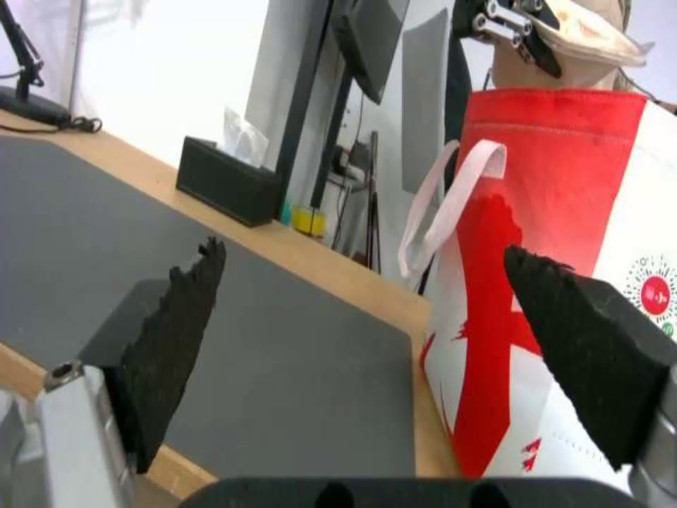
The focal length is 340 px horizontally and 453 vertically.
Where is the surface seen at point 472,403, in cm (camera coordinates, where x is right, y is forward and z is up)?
(12.7, 32.4, -10.4)

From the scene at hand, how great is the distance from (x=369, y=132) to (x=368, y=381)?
264.9 cm

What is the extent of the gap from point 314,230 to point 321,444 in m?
0.967

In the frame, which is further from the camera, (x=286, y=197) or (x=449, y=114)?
(x=449, y=114)

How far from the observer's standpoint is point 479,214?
32.7 centimetres

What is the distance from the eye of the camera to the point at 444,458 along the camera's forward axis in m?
0.394

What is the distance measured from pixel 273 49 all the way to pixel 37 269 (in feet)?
2.477

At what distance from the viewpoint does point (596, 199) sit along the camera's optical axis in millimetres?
256

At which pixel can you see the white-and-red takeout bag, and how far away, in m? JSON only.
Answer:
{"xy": [565, 211], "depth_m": 0.267}

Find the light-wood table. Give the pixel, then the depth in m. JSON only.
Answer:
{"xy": [310, 258], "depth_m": 0.756}

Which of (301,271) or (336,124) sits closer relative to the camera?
(301,271)

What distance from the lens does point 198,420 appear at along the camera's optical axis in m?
0.312

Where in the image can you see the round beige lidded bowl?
(592, 34)

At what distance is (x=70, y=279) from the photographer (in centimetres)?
39.5

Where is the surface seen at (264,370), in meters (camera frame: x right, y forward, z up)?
(-0.084, 0.400, -0.099)

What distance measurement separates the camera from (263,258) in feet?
2.103

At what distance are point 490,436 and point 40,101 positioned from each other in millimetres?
1169

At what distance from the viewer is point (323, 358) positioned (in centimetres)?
46.4

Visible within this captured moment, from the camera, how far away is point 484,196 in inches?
12.55

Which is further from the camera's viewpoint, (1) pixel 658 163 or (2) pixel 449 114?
(2) pixel 449 114
